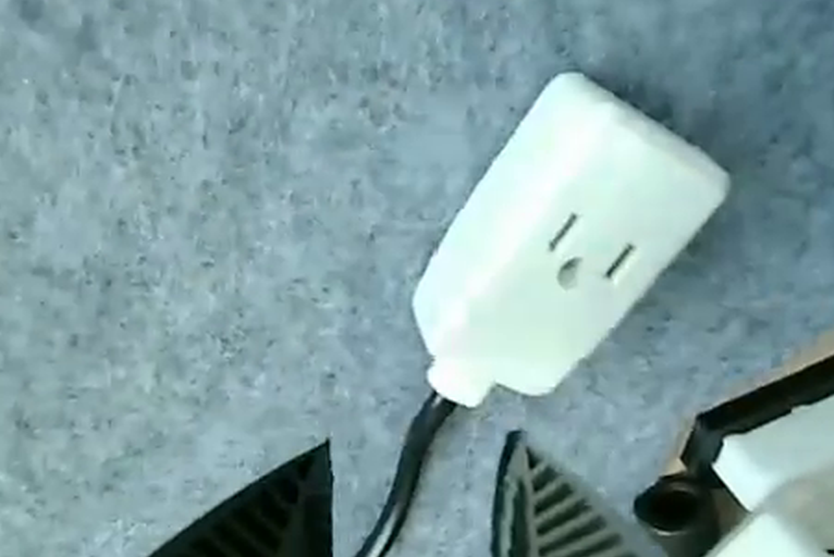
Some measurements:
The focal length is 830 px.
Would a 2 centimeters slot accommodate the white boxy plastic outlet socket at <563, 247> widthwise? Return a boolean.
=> False
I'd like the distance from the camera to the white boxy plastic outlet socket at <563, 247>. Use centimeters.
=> 13.1 centimeters.
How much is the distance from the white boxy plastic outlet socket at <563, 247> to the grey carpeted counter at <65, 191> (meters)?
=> 0.079 meters.
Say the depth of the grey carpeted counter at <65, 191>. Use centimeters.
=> 13.3 centimeters.
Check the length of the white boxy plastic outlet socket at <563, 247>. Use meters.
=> 0.057 meters.
